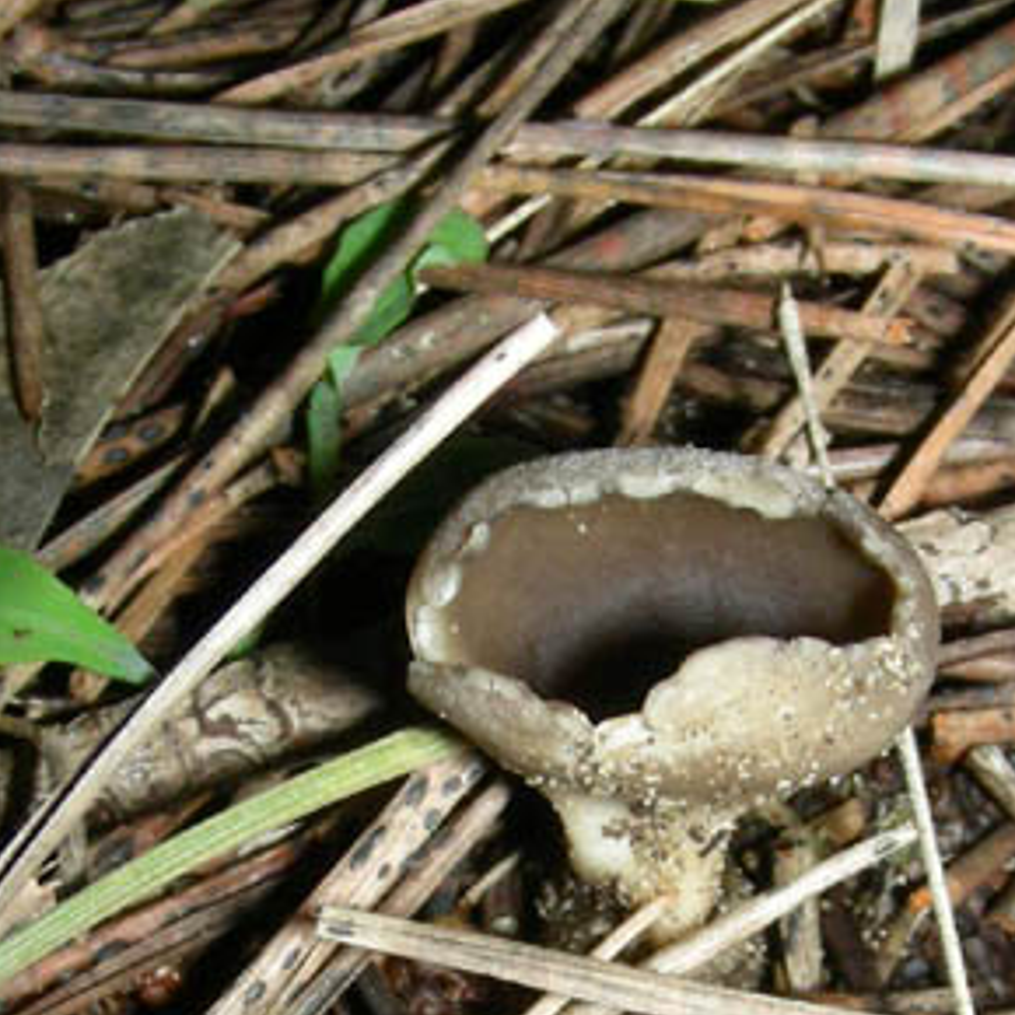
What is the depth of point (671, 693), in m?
0.183
